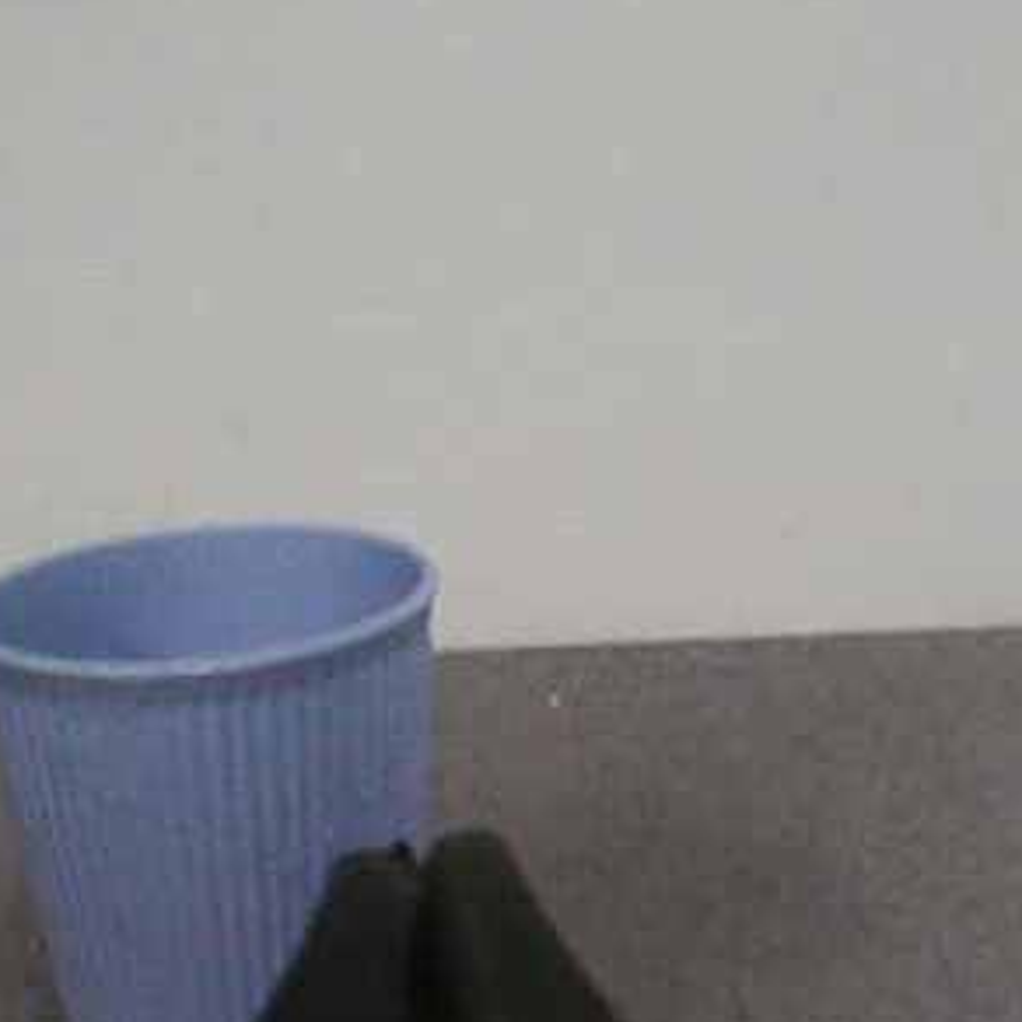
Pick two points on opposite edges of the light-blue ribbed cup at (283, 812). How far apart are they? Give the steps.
Physical span ≈ 7.0 cm
Edge pixels: (28, 882), (426, 773)
Apparent span = √((426 − 28)² + (882 − 773)²) = 413 px
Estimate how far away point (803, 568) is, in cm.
56.0
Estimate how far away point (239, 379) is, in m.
0.552
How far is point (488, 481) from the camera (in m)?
0.557
